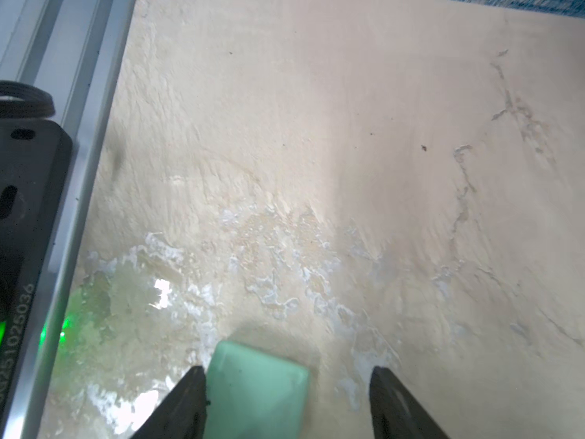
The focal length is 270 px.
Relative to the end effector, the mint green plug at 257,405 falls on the left.
